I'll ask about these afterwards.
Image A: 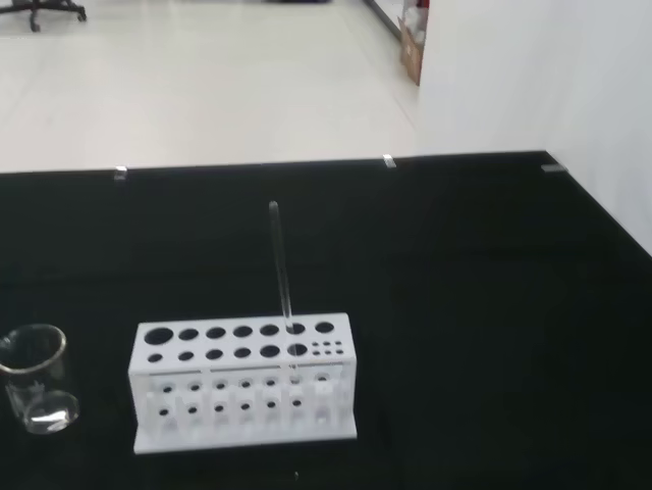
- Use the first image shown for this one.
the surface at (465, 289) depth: 0.879 m
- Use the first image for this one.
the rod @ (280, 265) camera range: 0.625 m
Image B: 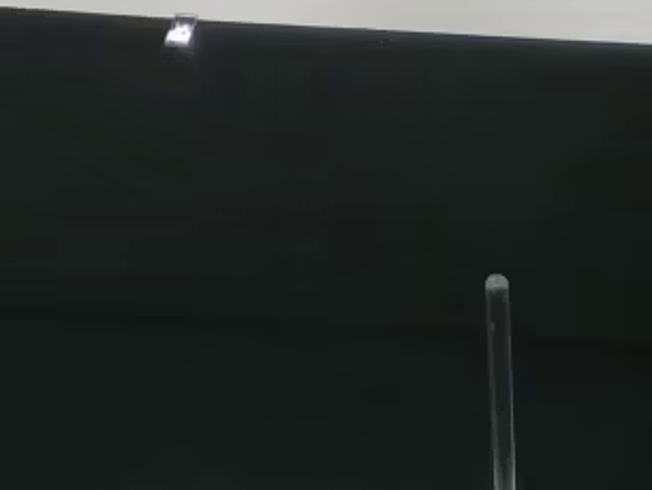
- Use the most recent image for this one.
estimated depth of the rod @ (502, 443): 0.485 m
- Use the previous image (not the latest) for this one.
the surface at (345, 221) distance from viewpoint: 1.015 m
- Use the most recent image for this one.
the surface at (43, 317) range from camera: 0.782 m
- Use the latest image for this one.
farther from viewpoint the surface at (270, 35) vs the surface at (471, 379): the surface at (270, 35)
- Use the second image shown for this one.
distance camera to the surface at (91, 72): 0.981 m
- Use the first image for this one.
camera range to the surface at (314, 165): 1.173 m
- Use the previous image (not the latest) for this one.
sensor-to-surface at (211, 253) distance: 0.930 m
